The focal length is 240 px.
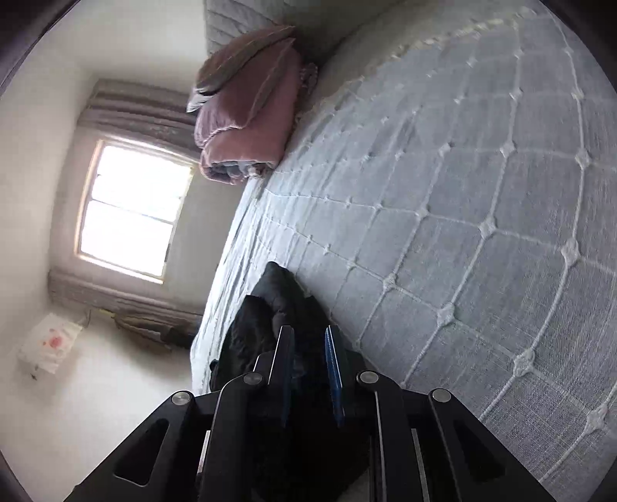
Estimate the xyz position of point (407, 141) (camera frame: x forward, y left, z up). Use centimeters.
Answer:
(23.5, -11.3, 14.9)

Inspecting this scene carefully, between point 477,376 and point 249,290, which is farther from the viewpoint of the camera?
point 249,290

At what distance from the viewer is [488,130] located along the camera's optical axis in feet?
0.458

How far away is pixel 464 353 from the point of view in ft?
0.437

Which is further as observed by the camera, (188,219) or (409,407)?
(188,219)

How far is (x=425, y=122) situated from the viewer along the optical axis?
0.212m

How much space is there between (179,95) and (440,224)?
2523 millimetres

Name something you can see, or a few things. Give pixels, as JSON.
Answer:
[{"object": "window", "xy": [131, 209]}]

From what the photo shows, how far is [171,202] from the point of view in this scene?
2018 mm

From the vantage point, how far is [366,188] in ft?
0.947

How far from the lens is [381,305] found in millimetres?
219

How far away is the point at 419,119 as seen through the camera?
0.724 ft

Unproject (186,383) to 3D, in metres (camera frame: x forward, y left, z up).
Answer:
(1.801, 1.140, -1.055)

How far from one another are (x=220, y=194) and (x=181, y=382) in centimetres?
183.0

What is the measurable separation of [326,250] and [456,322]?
21.8 cm

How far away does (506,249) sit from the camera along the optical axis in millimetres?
123

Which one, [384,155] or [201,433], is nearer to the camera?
[201,433]
